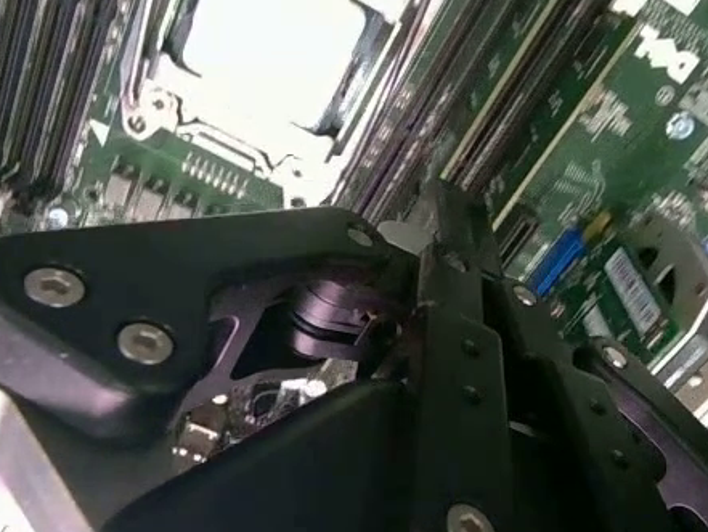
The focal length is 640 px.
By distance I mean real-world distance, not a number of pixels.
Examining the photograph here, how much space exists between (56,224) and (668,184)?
0.662 ft

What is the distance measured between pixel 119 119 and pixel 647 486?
0.18 m

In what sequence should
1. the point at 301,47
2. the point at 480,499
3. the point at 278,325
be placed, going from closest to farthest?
the point at 480,499 < the point at 278,325 < the point at 301,47

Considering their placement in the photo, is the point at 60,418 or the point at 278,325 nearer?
the point at 60,418

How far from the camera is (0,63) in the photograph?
0.20 metres

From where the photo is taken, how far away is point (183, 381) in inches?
2.81

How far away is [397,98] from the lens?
19.1 cm

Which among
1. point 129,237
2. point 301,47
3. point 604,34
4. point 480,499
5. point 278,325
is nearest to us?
point 480,499

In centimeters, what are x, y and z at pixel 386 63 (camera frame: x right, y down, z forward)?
(0.9, -5.9, 18.4)

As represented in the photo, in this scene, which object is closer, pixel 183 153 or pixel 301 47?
pixel 301 47

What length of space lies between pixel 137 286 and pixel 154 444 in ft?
0.06

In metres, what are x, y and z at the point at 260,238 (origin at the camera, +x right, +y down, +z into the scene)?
(-0.014, -0.004, 0.102)

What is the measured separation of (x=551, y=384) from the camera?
97 millimetres

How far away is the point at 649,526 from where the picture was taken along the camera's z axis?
73 millimetres

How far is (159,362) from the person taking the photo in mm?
72

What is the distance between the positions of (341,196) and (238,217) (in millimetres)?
109

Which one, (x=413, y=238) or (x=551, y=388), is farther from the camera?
(x=413, y=238)

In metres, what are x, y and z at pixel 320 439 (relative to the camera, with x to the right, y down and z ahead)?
(-0.004, 0.020, 0.075)

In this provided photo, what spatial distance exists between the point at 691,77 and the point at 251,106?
0.434 ft

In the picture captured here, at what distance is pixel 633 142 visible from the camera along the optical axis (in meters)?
0.19

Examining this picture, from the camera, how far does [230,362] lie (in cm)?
10.0

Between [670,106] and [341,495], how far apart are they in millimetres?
170

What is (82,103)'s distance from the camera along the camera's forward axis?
0.20 metres
